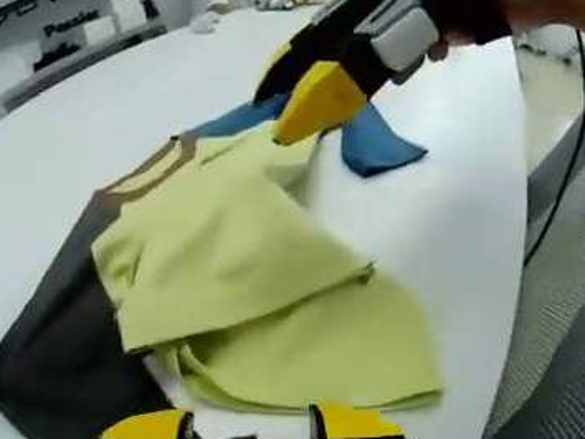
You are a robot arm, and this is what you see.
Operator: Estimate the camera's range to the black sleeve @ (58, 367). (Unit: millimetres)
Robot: about 174 millimetres
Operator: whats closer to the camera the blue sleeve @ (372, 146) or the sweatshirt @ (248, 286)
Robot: the sweatshirt
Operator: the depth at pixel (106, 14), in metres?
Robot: about 1.990 metres
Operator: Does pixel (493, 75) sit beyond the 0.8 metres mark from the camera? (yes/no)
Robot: no
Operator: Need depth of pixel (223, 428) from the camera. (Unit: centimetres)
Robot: about 15.7 centimetres
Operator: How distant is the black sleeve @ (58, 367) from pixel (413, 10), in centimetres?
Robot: about 28.2 centimetres
